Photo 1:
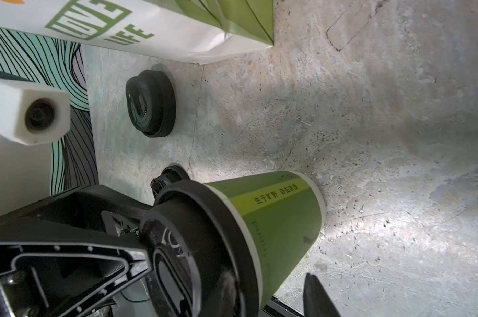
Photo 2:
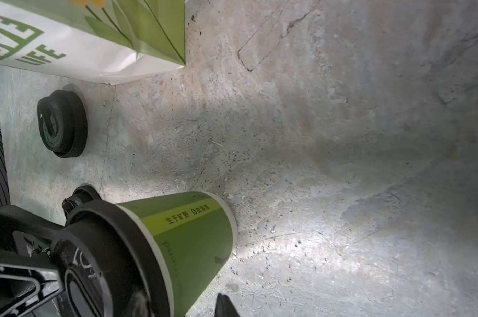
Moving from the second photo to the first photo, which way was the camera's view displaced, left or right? Left.
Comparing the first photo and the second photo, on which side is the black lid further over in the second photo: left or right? Left.
